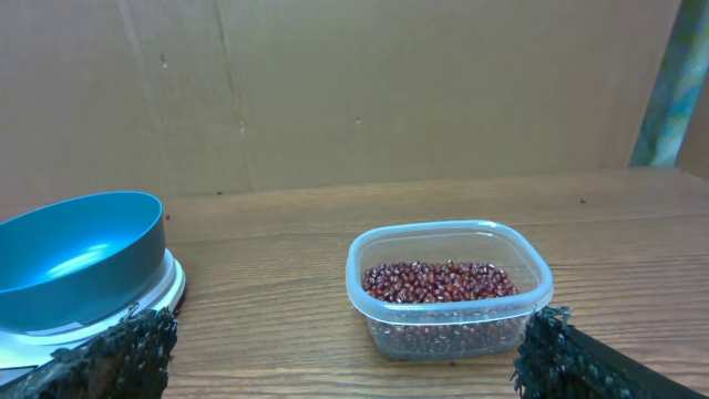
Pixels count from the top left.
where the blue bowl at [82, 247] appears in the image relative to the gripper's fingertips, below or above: above
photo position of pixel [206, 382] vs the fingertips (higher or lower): lower
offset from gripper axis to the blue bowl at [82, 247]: 11.8 inches left / 5.6 inches down
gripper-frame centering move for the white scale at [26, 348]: 11.1 inches left / 6.9 inches down
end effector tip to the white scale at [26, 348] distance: 14.3 inches
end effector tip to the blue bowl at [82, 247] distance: 16.6 inches
